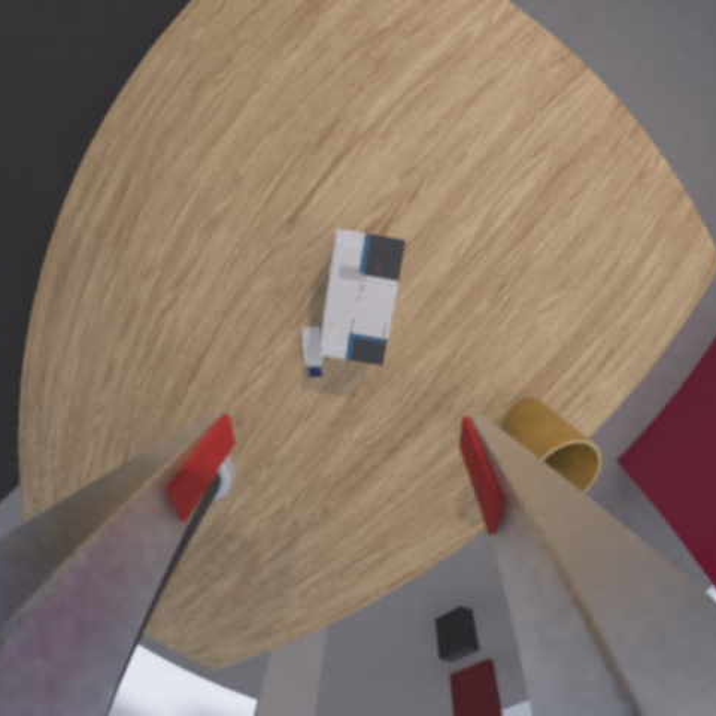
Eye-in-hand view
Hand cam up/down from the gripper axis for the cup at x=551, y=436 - Down
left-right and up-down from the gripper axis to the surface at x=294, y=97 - Left: 66 millimetres / up: 188 millimetres
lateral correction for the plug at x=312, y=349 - Left: 51 millimetres
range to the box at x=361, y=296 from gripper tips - 167 millimetres
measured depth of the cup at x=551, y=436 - 250 millimetres
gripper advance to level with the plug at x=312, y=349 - 220 millimetres
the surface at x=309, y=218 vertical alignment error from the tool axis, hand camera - Up: 70 millimetres
